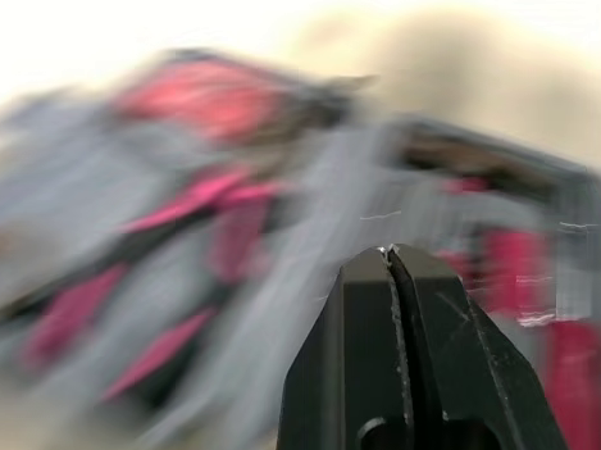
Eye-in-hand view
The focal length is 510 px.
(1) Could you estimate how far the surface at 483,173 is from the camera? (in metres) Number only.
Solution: 0.231
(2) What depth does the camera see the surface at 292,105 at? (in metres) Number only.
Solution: 0.255
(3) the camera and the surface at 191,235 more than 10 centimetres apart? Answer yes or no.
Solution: Yes.
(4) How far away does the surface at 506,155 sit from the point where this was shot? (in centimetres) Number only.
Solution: 24.0
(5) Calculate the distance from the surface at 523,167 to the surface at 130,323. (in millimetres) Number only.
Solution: 185
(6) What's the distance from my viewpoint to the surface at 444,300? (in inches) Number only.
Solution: 2.8
